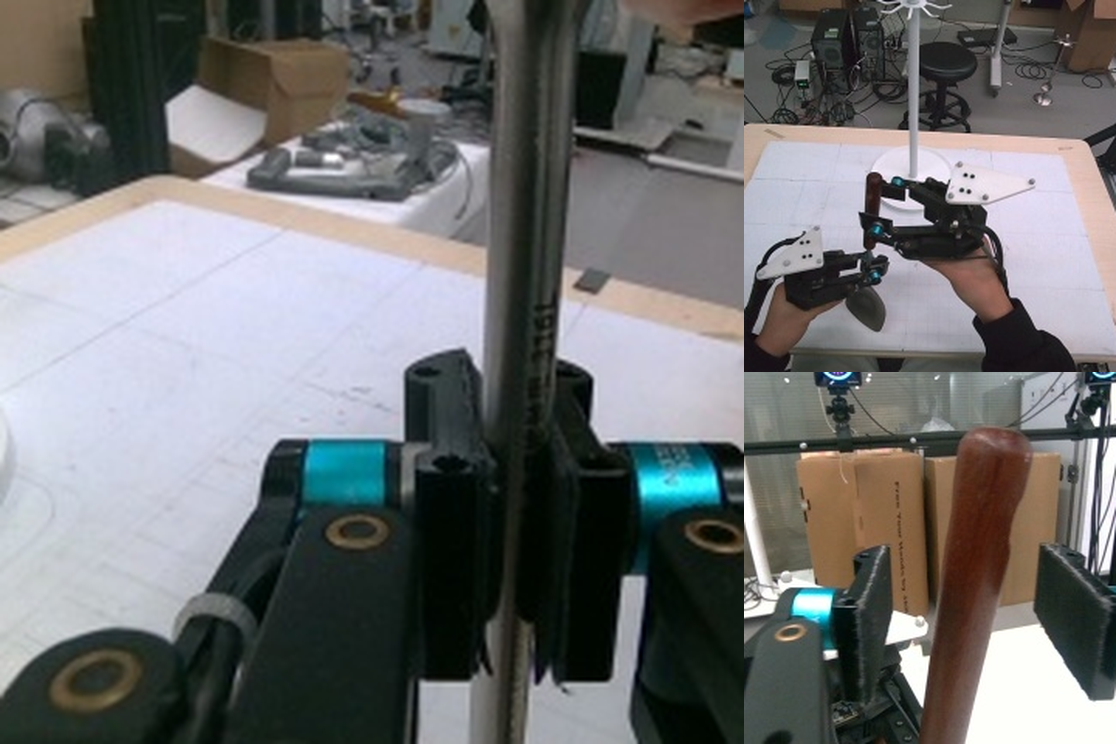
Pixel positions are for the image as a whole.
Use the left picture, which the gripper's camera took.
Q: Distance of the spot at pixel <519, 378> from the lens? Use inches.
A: 3.4in.
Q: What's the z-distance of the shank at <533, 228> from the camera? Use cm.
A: 8.0cm.
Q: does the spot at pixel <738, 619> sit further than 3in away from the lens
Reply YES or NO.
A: NO.
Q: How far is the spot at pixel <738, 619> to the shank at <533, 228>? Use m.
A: 0.044m.
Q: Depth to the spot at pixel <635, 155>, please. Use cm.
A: 339.4cm.
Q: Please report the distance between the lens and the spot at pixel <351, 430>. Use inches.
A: 15.4in.
